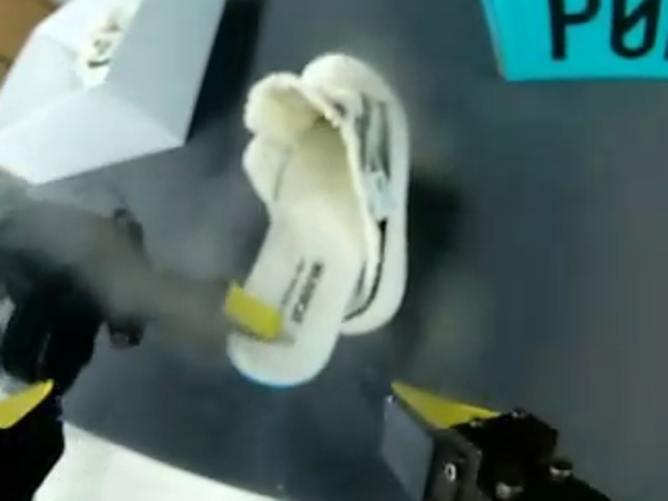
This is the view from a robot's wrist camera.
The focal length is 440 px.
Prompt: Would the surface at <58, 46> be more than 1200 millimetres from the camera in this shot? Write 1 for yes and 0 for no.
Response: 0

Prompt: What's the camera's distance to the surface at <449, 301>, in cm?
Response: 32.6 centimetres

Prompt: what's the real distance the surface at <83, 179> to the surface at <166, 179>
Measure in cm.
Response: 19.0 centimetres

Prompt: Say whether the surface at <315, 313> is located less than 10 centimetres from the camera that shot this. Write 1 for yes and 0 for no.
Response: 0

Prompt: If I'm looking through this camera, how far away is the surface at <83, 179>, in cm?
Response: 57.9 centimetres

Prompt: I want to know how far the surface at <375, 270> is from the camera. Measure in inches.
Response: 10.5 inches

